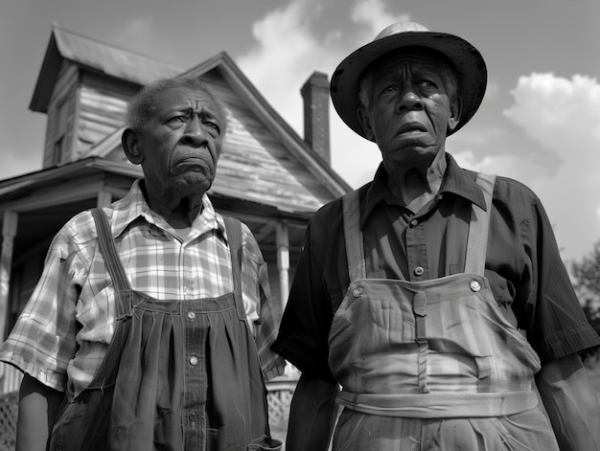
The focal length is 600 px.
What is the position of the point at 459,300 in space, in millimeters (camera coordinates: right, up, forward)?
(472, -221, 1766)

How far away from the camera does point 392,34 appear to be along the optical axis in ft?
6.54

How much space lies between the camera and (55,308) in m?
2.23

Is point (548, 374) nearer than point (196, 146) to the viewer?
Yes

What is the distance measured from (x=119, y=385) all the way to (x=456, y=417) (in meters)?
1.12

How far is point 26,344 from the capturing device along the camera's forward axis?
2180mm

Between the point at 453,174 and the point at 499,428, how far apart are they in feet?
2.69

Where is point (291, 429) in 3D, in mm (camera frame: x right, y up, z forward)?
(-30, -743, 2174)

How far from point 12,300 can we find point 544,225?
1357 cm

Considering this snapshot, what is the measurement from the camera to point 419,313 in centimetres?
177

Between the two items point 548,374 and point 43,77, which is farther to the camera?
point 43,77

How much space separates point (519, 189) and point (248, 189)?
11.1m

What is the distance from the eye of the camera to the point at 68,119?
13.1m

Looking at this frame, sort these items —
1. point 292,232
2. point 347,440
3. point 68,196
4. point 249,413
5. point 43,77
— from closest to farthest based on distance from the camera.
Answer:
point 347,440 → point 249,413 → point 68,196 → point 292,232 → point 43,77

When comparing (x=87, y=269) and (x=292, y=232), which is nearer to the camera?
(x=87, y=269)

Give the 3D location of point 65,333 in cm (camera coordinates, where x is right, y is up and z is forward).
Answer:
(-87, -40, 221)

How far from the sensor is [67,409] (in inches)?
82.9

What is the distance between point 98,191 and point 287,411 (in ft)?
15.7

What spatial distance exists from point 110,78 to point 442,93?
1251 centimetres

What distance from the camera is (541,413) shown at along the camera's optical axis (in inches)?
70.1

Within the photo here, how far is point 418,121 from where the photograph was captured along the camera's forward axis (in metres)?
1.95

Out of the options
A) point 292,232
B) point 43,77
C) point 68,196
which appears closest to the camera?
point 68,196

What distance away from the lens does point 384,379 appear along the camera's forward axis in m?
1.78
